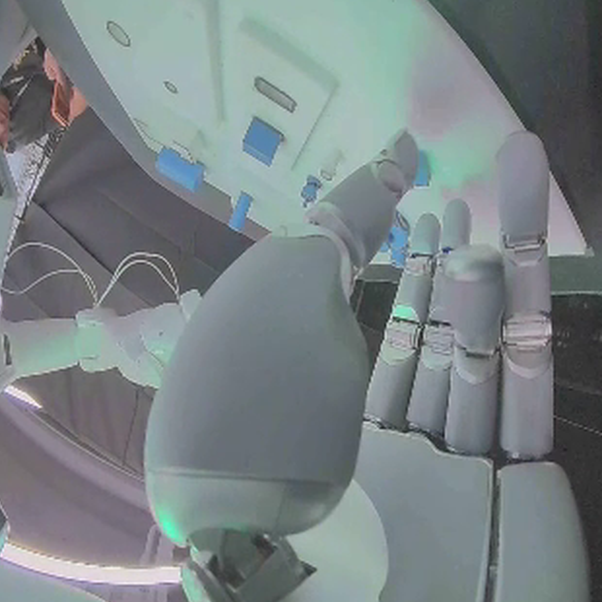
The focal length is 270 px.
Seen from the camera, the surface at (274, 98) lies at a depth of 13.0 cm.
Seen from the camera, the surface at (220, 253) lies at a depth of 125.6 cm.
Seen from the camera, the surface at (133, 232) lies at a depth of 116.7 cm.
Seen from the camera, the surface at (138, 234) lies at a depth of 117.5 cm.
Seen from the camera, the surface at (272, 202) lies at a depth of 29.5 cm.
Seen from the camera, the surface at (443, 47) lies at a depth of 6.8 cm.
